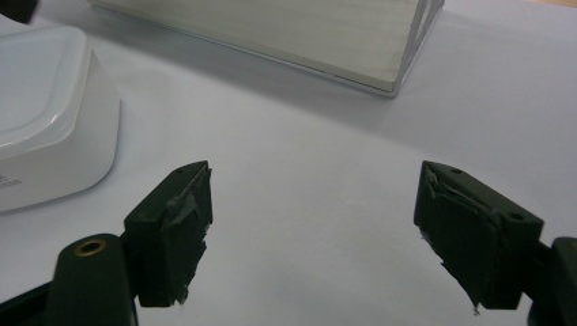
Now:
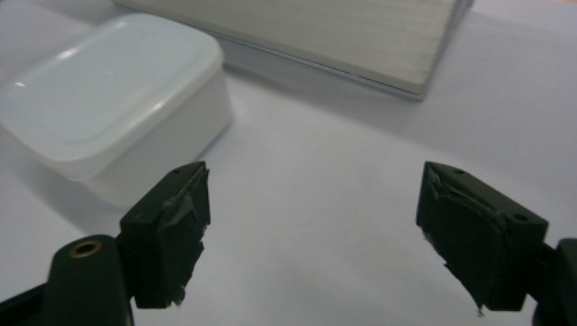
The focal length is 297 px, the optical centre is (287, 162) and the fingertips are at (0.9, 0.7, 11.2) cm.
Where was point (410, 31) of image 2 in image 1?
[382, 30]
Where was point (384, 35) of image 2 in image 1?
[357, 35]
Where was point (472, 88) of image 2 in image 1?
[442, 85]
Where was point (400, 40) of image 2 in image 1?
[373, 38]
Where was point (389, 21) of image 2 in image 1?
[363, 20]
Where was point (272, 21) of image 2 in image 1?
[249, 21]
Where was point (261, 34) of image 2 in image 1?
[238, 34]
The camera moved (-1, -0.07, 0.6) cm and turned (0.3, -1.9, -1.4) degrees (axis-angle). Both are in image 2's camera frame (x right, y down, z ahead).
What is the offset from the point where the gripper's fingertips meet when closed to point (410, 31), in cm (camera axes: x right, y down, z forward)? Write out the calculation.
Same point in image 1: (382, 30)
Lens distortion: small
With the camera's turn undone = (382, 30) rotated by (-0.3, 1.9, 1.4) degrees = (396, 33)
Disparity in x = 396 - 410 = -14 px
Pixels from centre = 396 - 287 = 109 px
Depth = (focal length · move right - pixels from centre · move ahead) / disparity = (297 · (-1) - 109 · 0.6) / (-14) = (-297 - 65.4) / (-14) = -362.4 / (-14) = 25.9 cm
Right of the camera = (x - centre x) · depth / focal length = (410 - 287) · 25.9 / 297 = 10.7 cm
Down from the camera = (y - centre y) · depth / focal length = (31 - 162) · 25.9 / 297 = -11.4 cm
From the fingertips = (right, down, depth) - fingertips = (10.7, -11.4, 25.9) - (0.9, 0.7, 11.2) = (9.8, -12.1, 14.7) cm
Between the fingers? no
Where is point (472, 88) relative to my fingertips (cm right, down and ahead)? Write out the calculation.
Same point in image 1: (442, 85)
Lens distortion: small
With the camera's turn undone = (442, 85) rotated by (-0.3, 1.9, 1.4) degrees = (456, 89)
Disparity in x = 456 - 472 = -16 px
Pixels from centre = 456 - 287 = 169 px
Depth = (focal length · move right - pixels from centre · move ahead) / disparity = (297 · (-1) - 169 · 0.6) / (-16) = (-297 - 101.4) / (-16) = -398.4 / (-16) = 24.9 cm
Right of the camera ≈ 15.7 cm
Down from the camera ≈ -6.3 cm
From the fingertips = (right, down, depth) - fingertips = (15.7, -6.3, 24.9) - (0.9, 0.7, 11.2) = (14.8, -7.0, 13.7) cm
Between the fingers? no
